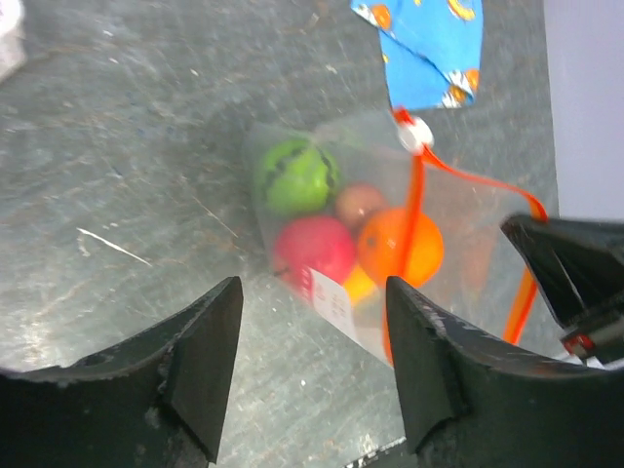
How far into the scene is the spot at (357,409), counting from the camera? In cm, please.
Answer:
48.0 cm
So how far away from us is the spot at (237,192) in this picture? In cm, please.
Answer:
40.3 cm
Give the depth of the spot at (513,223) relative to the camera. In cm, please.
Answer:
25.9 cm
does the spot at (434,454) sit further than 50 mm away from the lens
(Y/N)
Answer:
Y
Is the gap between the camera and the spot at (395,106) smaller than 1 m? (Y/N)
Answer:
Y
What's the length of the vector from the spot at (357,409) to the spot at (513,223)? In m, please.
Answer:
0.330 m
